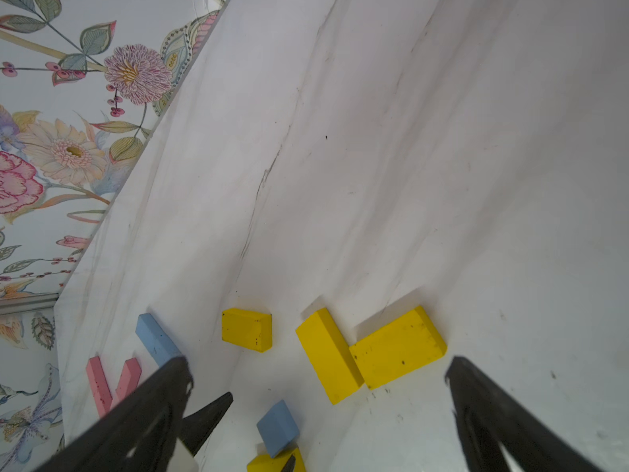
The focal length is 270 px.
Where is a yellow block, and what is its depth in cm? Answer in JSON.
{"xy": [405, 345], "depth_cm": 17.8}
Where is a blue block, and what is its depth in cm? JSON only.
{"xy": [278, 429], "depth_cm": 24.1}
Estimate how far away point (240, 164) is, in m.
0.309
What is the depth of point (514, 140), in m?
0.163
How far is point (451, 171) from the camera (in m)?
0.182
